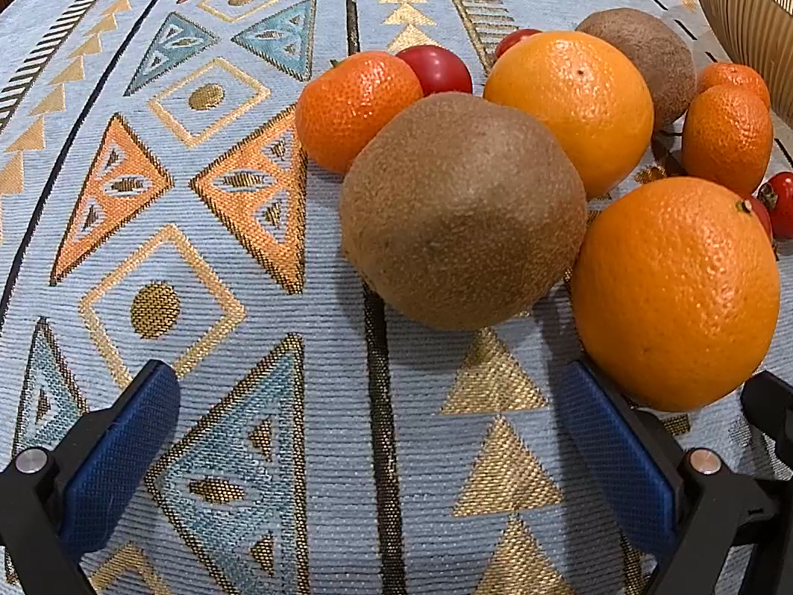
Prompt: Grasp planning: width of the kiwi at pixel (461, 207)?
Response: ~2.1 in

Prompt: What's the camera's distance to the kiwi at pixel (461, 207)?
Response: ~3.6 in

